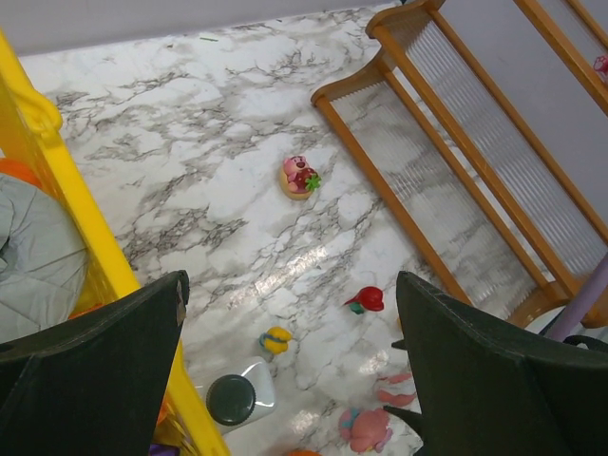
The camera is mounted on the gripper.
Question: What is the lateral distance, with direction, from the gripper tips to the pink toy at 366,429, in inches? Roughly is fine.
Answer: 3 in right.

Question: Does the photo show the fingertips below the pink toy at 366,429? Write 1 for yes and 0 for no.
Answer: 0.

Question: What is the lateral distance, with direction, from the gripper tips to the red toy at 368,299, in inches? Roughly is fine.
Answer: 3 in right.

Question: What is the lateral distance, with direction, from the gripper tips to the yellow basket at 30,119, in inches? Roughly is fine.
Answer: 7 in left.

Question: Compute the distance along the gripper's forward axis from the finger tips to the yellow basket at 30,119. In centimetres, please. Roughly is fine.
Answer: 12 cm from the fingertips.

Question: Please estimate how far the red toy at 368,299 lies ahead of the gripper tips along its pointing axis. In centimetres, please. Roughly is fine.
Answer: That'd be 16 cm.

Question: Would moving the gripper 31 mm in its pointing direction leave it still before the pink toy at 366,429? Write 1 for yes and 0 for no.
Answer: 0

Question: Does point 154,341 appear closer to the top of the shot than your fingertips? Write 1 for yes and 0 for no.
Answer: 0.

